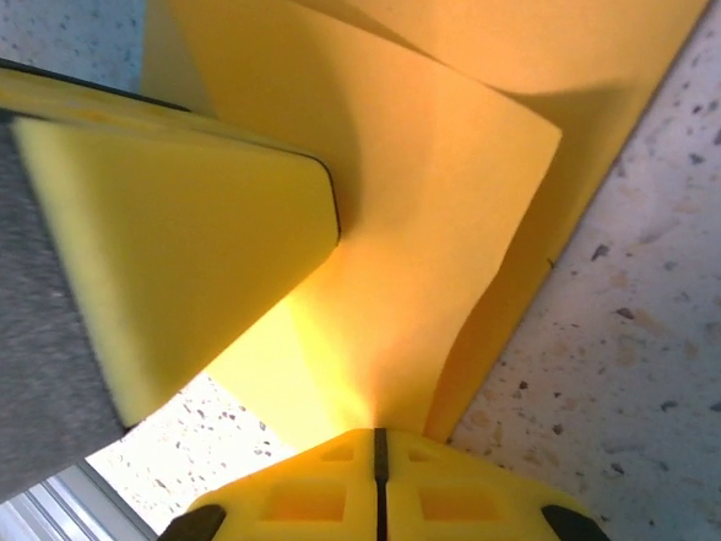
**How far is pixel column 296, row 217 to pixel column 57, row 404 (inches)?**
1.5 inches

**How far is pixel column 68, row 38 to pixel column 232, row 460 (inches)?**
4.6 inches

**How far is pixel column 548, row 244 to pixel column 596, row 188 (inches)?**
0.4 inches

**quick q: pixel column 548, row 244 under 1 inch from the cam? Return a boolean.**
False

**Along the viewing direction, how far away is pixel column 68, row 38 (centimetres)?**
11.9 centimetres

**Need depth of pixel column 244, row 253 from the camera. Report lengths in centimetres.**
6.3 centimetres

